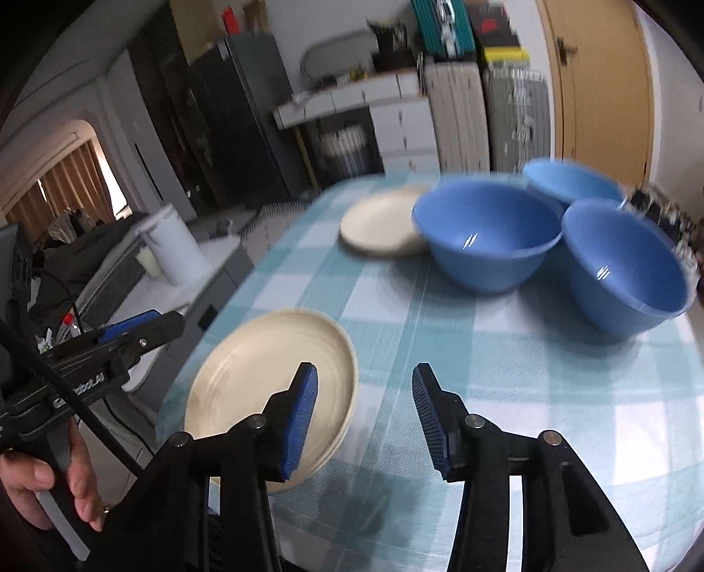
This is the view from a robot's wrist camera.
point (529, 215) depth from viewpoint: 27.3cm
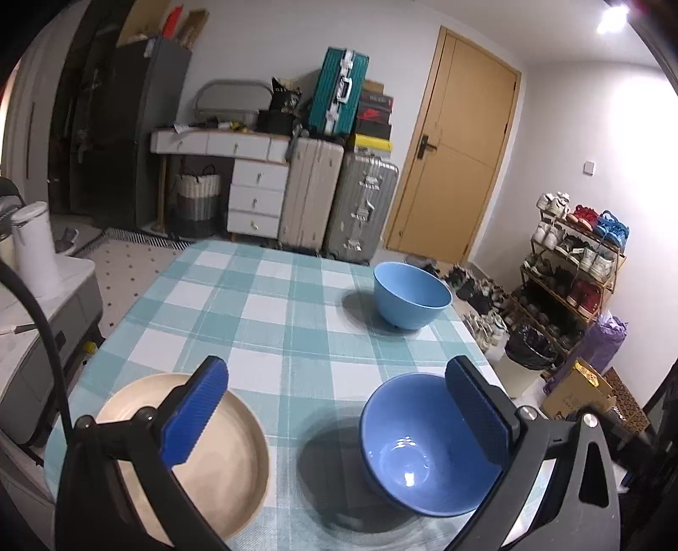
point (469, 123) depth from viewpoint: 176.3cm
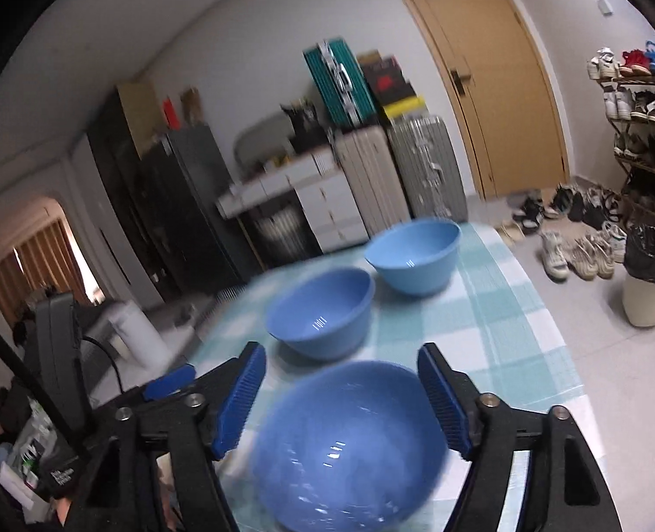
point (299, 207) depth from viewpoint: 190.3cm
